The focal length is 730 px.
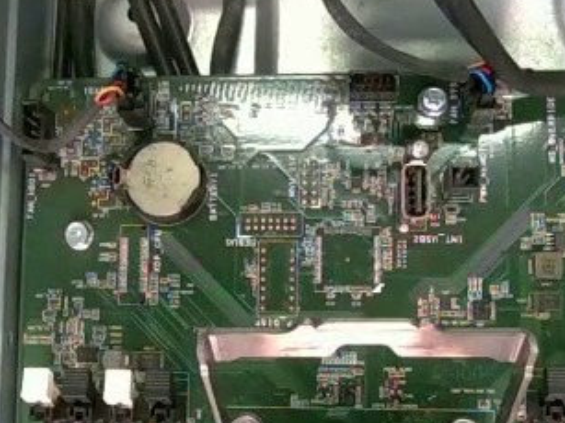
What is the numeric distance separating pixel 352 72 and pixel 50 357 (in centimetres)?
11.0

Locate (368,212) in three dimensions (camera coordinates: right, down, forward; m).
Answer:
(0.023, 0.001, 0.193)

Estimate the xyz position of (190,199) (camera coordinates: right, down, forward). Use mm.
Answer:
(-24, -3, 191)

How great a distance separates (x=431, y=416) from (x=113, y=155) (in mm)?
109

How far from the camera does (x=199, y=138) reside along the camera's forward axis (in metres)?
0.201

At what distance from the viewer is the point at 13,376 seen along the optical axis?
19.2 centimetres

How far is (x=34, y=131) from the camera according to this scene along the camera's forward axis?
7.73 inches

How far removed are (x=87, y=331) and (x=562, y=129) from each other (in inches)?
5.35

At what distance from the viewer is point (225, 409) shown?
0.604 feet

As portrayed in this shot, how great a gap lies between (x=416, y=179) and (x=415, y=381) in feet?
0.168

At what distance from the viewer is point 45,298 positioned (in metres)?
0.196

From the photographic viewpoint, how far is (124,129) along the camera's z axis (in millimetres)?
203

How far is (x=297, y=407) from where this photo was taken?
0.603 ft

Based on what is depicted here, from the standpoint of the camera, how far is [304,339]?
0.183m

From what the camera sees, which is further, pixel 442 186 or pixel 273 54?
pixel 273 54

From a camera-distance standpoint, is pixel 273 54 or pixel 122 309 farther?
pixel 273 54

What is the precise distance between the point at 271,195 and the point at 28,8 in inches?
3.42

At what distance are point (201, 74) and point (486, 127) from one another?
7.8cm

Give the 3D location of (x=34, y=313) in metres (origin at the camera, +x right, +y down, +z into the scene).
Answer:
(-0.067, 0.028, 0.195)

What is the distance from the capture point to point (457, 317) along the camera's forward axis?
186 mm

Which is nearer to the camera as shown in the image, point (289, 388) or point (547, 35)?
point (289, 388)
